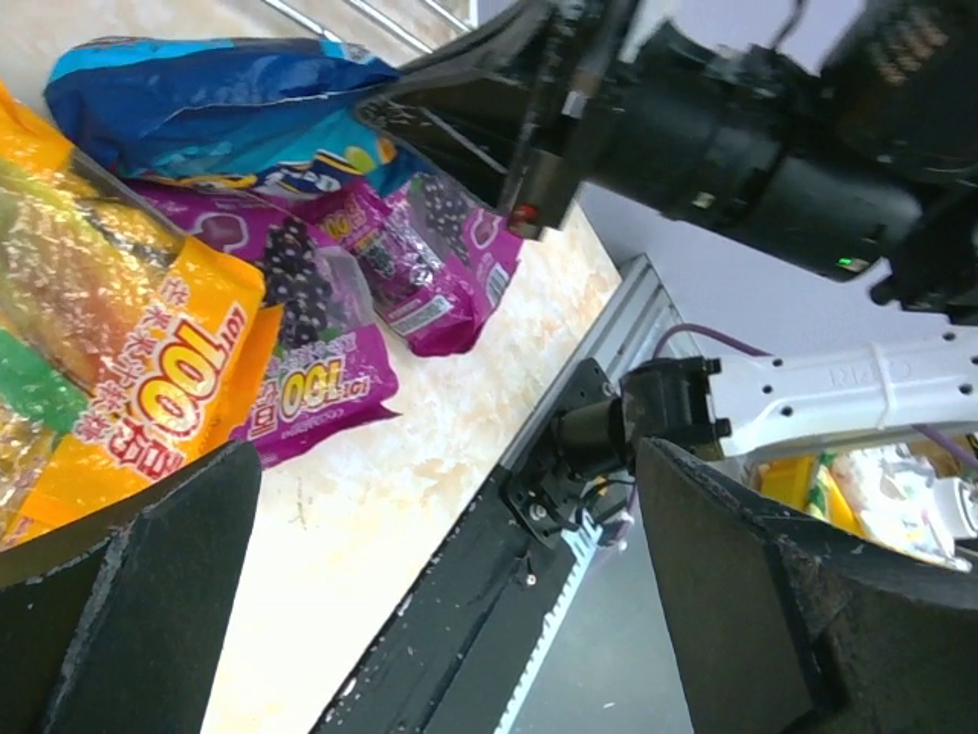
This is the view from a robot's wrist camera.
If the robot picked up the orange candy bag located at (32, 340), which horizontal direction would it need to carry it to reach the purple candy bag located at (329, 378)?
right
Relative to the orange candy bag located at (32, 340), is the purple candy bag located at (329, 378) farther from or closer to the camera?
farther
